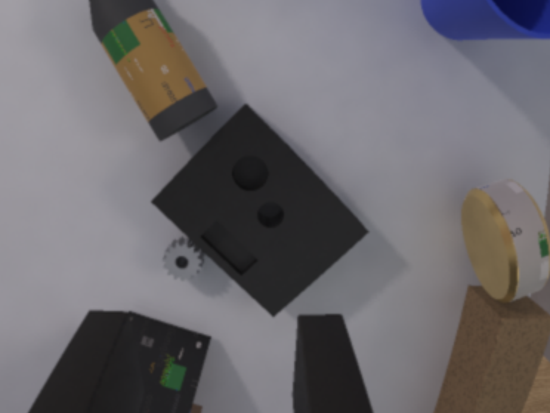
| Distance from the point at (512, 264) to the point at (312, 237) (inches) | 5.3 |
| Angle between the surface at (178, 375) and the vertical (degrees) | 40 |
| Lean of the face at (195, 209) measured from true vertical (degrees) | 90 |
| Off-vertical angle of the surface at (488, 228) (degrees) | 0 |
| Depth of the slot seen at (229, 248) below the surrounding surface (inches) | 0.3 |
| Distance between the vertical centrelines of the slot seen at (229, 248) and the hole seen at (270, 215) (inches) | 1.4 |
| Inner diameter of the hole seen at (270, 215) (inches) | 0.7 |
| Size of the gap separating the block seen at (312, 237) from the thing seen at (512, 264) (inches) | 3.1 |
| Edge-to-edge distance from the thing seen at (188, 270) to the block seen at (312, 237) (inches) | 0.3 |
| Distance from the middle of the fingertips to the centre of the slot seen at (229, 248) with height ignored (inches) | 1.7 |
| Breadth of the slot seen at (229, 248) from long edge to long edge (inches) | 0.7 |
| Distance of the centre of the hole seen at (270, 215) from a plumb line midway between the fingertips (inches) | 1.0 |
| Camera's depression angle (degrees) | 78 |
